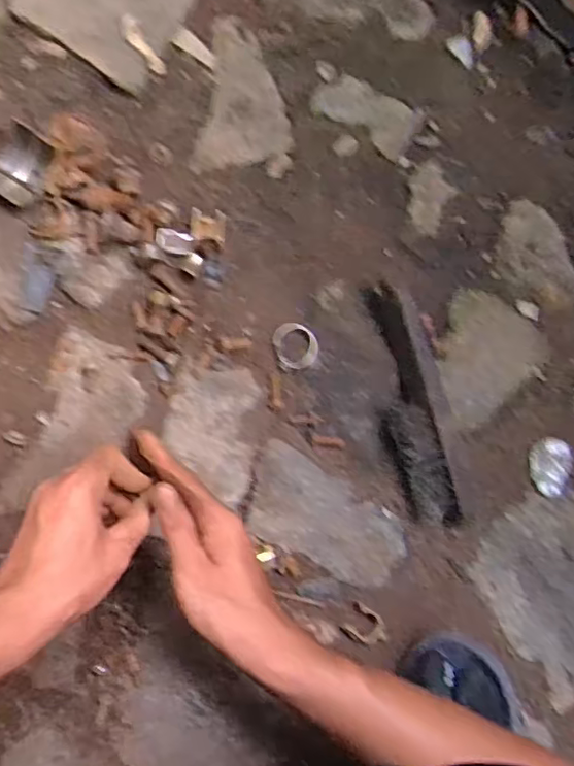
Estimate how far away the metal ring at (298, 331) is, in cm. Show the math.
Edges: (295, 322), (295, 371)
Physical size across the line of sight ≈ 4.6 cm
Apparent size = 371 - 322 = 49 px
Focal length ≈ 630 px
Distance = focal length · physical size / apparent size = 630 · 4.6 / 49 = 59.1 cm
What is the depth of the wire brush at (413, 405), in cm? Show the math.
Edges: (393, 285), (430, 526)
Physical size across the line of sight ≈ 22.4 cm
Apparent size = √((430 - 393)² + (526 - 285)²) = 244 px
Distance = focal length · physical size / apparent size = 630 · 22.4 / 244 = 57.8 cm
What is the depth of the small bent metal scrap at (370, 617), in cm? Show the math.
Edges: (345, 623), (384, 642)
Physical size across the line of sight ≈ 3.8 cm
Apparent size = √((384 - 345)² + (642 - 623)²) = 43 px
Distance = focal length · physical size / apparent size = 630 · 3.8 / 43 = 55.7 cm
